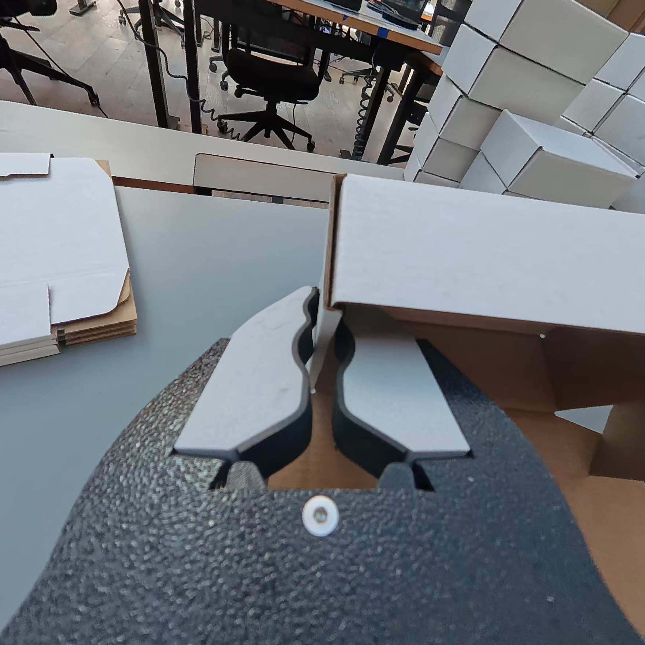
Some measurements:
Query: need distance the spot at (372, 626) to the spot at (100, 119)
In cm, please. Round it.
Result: Estimated: 62 centimetres.
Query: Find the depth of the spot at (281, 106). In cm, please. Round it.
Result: Approximately 257 centimetres.
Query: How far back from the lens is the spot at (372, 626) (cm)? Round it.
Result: Its depth is about 4 centimetres.
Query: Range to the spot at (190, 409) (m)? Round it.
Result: Close to 0.07 metres.
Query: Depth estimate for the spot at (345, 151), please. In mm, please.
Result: About 2228 millimetres from the camera.
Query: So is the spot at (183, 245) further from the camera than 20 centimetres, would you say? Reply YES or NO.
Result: YES
